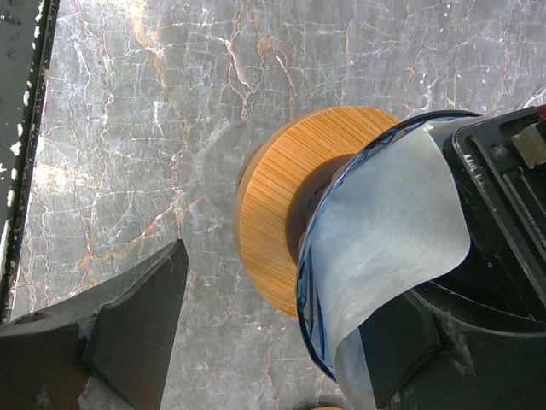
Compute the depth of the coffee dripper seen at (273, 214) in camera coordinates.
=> 16.2 centimetres.
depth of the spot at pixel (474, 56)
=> 34.7 centimetres.
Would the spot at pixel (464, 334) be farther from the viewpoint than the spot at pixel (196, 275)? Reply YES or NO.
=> NO.
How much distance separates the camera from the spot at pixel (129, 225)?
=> 27.4 centimetres.
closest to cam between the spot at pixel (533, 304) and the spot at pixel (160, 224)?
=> The spot at pixel (533, 304).
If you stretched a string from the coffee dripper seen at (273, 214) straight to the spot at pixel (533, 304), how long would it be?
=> 9.9 centimetres.
